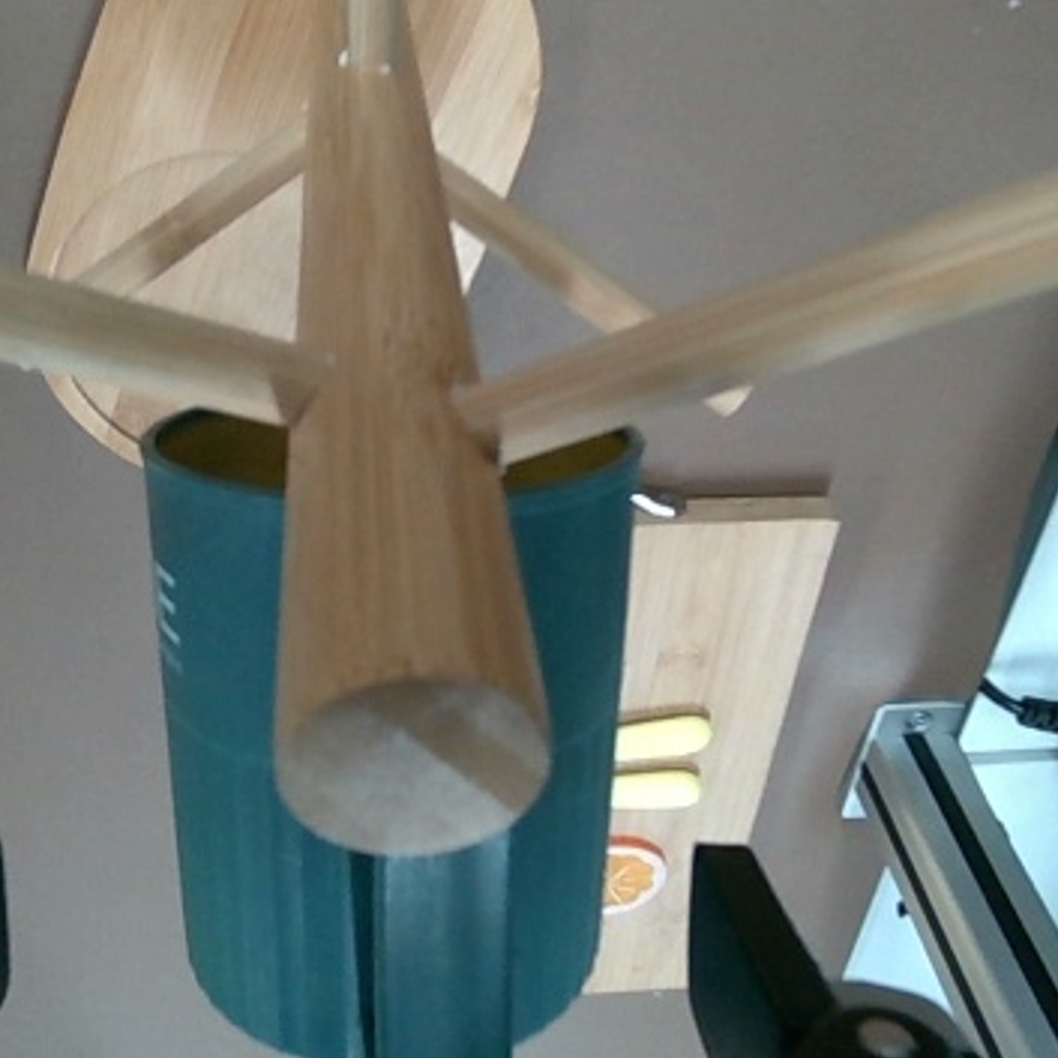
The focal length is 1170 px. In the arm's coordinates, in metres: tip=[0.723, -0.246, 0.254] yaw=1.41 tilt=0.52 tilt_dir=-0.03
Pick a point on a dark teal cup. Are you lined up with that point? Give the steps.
Dark teal cup: pixel (406, 969)
Going straight down, the gripper lands at: (347, 910)
Gap right in the image ≈ 0.007 m
Gap up in the image ≈ 0.015 m, ignoring height (the point only appears below the landing spot because of the viewpoint)
Image right, in the arm's axes = (cos(yaw), sin(yaw)) = (cos(1.41), sin(1.41)) = (0.160, 0.987)
Image up, in the arm's axes = (-sin(yaw), cos(yaw)) = (-0.987, 0.160)
Move = gap right · image right + gap up · image up = 0.007 · (0.160, 0.987) + 0.015 · (-0.987, 0.160) = (-0.014, 0.009) m
New position = tip + move = (0.723, -0.246) + (-0.014, 0.009) = (0.709, -0.237) m
Distance to move = √((-0.014)² + 0.009²) = 0.017 m
Lined up (within 0.02 m)? 0.017 < 0.02, so yes
